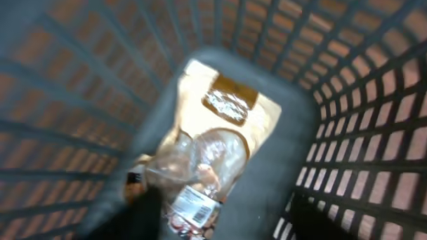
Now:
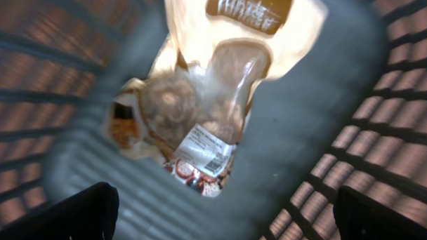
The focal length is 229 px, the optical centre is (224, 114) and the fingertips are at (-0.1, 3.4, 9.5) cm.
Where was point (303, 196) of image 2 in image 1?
[280, 229]
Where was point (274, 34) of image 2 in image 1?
[243, 124]
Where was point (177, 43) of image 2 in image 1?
[179, 128]
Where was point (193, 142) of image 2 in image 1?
[183, 199]
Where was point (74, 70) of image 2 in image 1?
[105, 155]
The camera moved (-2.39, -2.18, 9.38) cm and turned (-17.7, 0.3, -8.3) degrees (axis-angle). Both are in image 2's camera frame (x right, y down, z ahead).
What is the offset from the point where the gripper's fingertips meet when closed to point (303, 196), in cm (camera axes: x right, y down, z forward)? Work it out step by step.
Match in image 1: (280, 229)
Lens distortion: small
With the camera's turn undone = (280, 229) rotated by (17.7, -0.3, 8.3) degrees = (263, 156)
Shift in x = 263 - 303 = -40 px
Pixels from centre = 263 - 224 = 39 px
Depth = (focal length * move right - pixels from centre * move ahead) / shift = (229 * (-2.39) - 39 * 9.38) / (-40) = (-547.31 - 365.82) / (-40) = -913.13 / (-40) = 22.8 cm
Right of the camera = (x - centre x) * depth / focal length = (303 - 224) * 22.8 / 229 = 7.9 cm
Down from the camera = (y - centre y) * depth / focal length = (196 - 114) * 22.8 / 229 = 8.2 cm
Offset = (right, down, depth) - fingertips = (7.9, 8.2, 22.8) - (-0.1, 3.4, 9.5) = (8.0, 4.8, 13.3) cm
Between the fingers? no
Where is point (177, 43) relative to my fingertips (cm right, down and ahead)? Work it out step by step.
Match in image 1: (179, 128)
Lens distortion: small
With the camera's turn undone = (179, 128) rotated by (17.7, -0.3, 8.3) degrees = (180, 49)
Shift in y = 49 - 43 = 6 px, too small to triangulate
Estimated depth: about 21.9 cm
Right of the camera = (x - centre x) * depth / focal length = (177 - 224) * 21.9 / 229 = -4.5 cm
Down from the camera = (y - centre y) * depth / focal length = (43 - 114) * 21.9 / 229 = -6.8 cm
Offset = (right, down, depth) - fingertips = (-4.5, -6.8, 21.9) - (-0.1, 3.4, 9.5) = (-4.4, -10.2, 12.4) cm
Between the fingers? no
